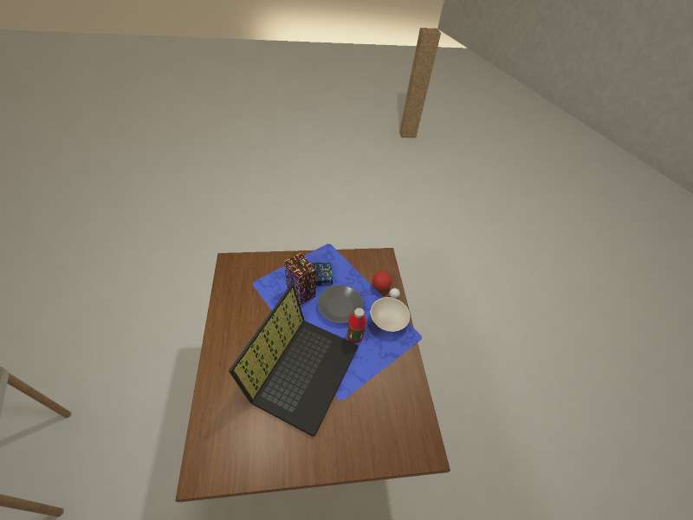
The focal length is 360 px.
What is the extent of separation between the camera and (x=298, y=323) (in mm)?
1222

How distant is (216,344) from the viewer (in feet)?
3.908

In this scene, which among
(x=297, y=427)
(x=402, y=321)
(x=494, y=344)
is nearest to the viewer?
(x=297, y=427)

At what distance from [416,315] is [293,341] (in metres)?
1.015

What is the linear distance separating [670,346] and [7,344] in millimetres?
3523

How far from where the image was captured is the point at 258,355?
103.3cm

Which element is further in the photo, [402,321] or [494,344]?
[494,344]

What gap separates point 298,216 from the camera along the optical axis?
2503mm

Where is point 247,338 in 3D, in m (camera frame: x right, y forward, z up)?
(-0.339, 1.213, -0.268)

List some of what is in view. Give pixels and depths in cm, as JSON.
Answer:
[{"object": "bottle", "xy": [356, 326], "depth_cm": 114.7}, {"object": "laptop", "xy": [293, 366], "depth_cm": 114.7}, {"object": "box", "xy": [301, 277], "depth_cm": 119.6}, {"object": "bowl", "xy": [390, 314], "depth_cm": 131.2}]

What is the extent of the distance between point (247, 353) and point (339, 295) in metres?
0.463

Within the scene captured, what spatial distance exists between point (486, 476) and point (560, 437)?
429 mm

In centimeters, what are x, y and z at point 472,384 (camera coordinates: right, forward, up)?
(63.5, 179.0, -62.6)

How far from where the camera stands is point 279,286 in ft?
4.472

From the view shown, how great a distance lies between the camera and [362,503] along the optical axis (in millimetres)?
1431

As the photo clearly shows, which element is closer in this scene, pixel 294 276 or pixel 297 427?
pixel 297 427

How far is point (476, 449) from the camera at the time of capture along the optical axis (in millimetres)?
1594

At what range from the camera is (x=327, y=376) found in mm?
1133
